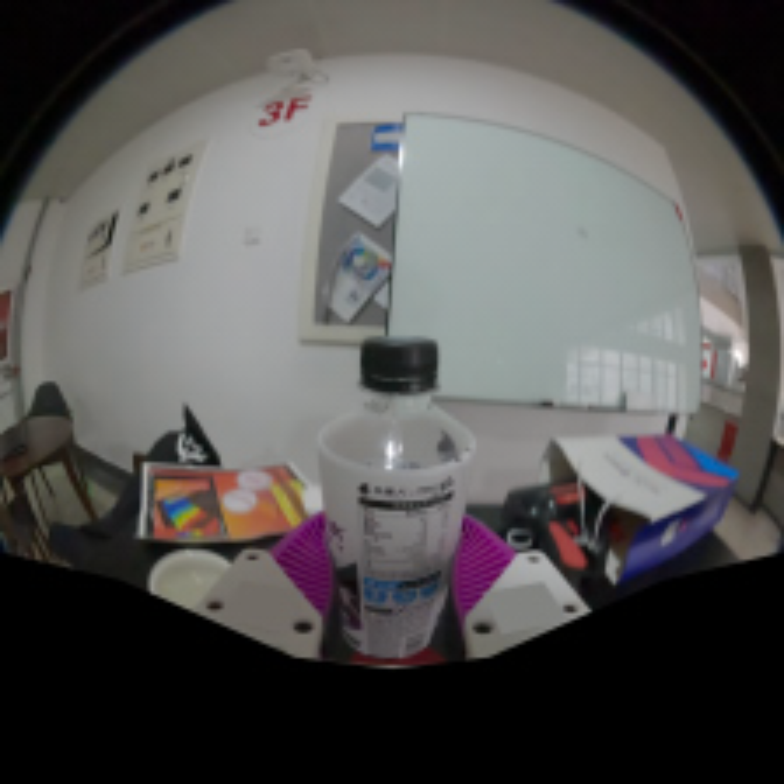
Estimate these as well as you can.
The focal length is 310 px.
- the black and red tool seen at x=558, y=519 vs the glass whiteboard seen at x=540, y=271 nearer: black and red tool
